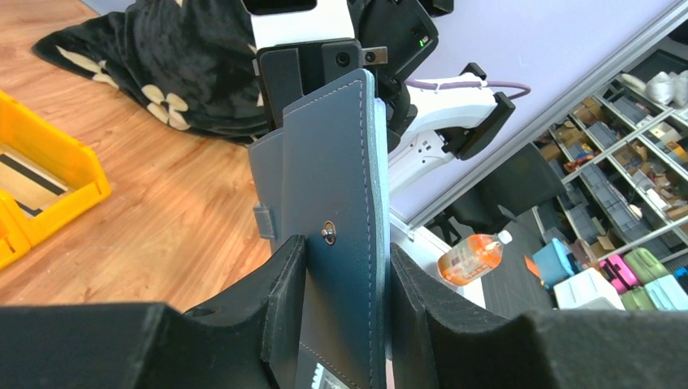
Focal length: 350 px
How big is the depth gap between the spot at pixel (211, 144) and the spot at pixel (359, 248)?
The depth gap between the spot at pixel (359, 248) and the farther spot at pixel (211, 144) is 60.9 cm.
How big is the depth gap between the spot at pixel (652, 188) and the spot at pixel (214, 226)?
The depth gap between the spot at pixel (214, 226) and the farther spot at pixel (652, 188) is 337.1 cm.
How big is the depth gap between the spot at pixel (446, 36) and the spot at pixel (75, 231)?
The depth gap between the spot at pixel (75, 231) and the farther spot at pixel (446, 36) is 24.2 cm.
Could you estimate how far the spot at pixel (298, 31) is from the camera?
Along the camera's viewing axis, the spot at pixel (298, 31) is 19.8 cm out.
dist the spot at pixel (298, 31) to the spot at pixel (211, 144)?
The Euclidean distance from the spot at pixel (298, 31) to the spot at pixel (211, 144) measures 58.5 cm.
